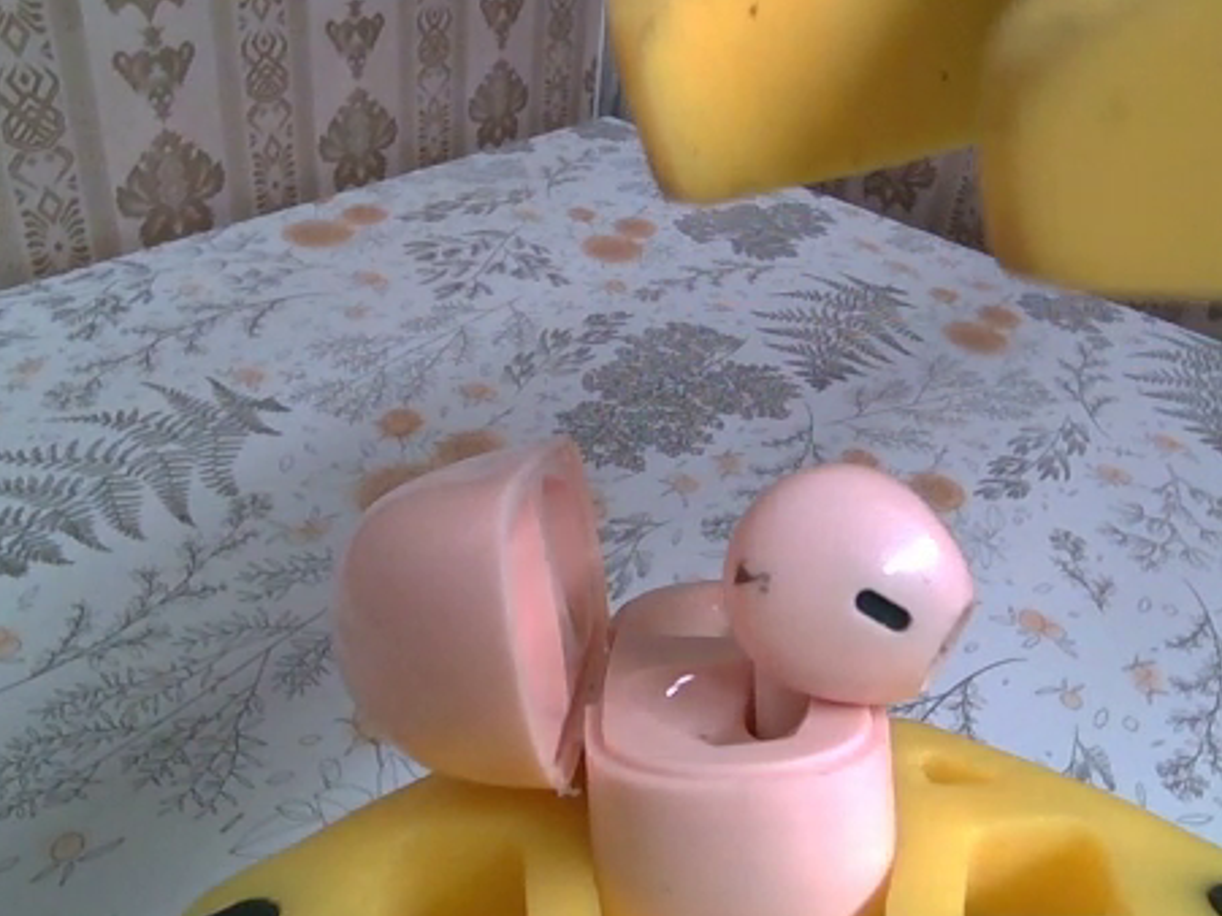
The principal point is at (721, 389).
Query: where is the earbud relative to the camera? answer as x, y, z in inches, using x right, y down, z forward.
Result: (0.3, 0.5, 2.6)
